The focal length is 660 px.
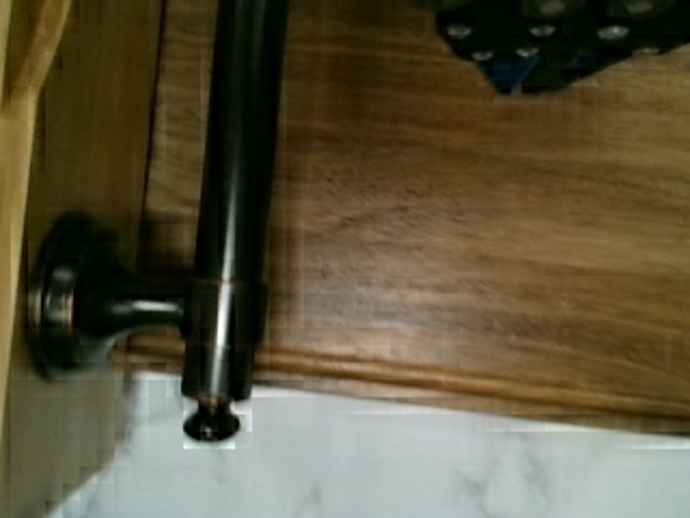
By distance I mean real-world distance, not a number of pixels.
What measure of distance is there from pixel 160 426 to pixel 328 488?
0.077 m

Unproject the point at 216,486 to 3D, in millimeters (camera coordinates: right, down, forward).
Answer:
(-55, 98, 293)

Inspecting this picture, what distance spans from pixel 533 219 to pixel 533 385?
6.9 cm

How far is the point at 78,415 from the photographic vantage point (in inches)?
9.13

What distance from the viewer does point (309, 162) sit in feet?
0.911

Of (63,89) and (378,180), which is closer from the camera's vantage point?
(63,89)

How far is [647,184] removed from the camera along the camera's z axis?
0.272 m

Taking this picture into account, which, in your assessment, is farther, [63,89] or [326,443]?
[326,443]

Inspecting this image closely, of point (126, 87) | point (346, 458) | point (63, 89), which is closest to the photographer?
point (63, 89)

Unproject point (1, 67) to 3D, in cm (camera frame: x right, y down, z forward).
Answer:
(-9.0, -5.0, 18.1)

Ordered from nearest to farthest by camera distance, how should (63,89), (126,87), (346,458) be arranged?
(63,89), (126,87), (346,458)

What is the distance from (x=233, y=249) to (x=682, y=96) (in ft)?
0.654

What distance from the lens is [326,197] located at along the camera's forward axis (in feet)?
0.908

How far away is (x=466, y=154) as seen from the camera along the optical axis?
27.4cm

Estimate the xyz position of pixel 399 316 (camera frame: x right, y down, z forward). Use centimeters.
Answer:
(2.3, 2.4, 27.4)

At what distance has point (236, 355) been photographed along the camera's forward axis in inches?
8.11

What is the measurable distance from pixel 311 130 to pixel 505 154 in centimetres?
8.2

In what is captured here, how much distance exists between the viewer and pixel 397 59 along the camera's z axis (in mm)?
276

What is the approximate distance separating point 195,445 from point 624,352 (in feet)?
0.612

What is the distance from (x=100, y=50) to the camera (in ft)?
0.722

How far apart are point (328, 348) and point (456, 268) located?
0.062 m

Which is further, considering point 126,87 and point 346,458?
point 346,458

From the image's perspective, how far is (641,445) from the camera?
28.4cm
